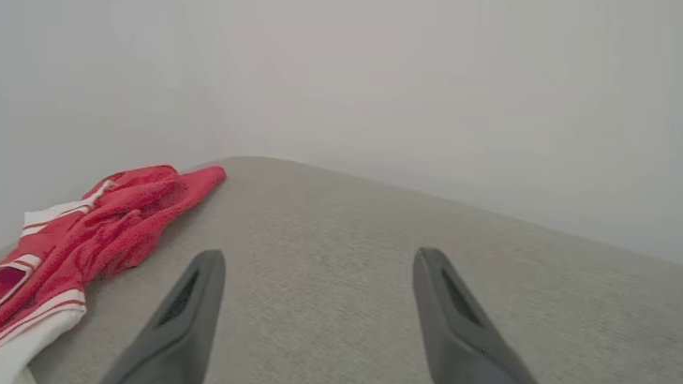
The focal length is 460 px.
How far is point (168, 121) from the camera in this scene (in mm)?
952

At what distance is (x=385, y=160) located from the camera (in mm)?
679

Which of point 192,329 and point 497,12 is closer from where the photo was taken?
point 192,329

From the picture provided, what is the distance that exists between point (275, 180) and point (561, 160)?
0.316m

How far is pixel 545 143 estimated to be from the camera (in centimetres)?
53.0

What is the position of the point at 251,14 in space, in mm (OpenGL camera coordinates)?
(-148, 289, -738)

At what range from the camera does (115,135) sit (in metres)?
0.881

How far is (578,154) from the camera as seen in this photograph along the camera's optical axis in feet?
1.682

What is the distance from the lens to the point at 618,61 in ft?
1.500

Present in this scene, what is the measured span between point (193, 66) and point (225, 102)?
0.368ft

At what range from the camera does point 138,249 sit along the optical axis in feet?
1.231

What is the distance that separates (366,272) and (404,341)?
72 millimetres

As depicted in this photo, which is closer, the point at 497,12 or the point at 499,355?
the point at 499,355

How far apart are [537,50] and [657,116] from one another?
129 mm

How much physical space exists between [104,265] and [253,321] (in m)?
0.142

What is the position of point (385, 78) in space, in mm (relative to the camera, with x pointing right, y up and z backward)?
(58, 153, -626)

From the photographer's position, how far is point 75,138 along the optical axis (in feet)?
2.691

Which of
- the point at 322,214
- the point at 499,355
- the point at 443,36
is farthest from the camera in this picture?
the point at 443,36

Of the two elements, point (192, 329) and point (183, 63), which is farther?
point (183, 63)

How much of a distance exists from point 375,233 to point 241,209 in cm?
13.7

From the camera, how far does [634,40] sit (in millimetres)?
442

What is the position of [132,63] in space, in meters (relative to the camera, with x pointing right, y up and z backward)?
(-0.407, 0.250, -0.863)

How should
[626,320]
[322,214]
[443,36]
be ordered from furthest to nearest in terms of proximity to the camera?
[443,36] → [322,214] → [626,320]
